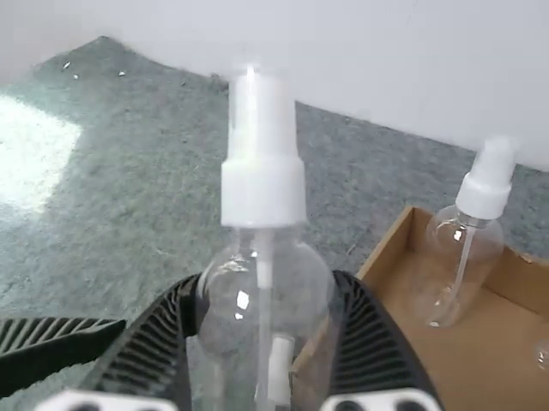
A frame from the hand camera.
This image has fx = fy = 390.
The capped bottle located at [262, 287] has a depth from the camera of 104 mm.
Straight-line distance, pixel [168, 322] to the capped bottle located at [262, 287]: 25 mm.
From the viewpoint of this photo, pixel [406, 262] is 339 mm away.
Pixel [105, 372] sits 79 mm from the camera.
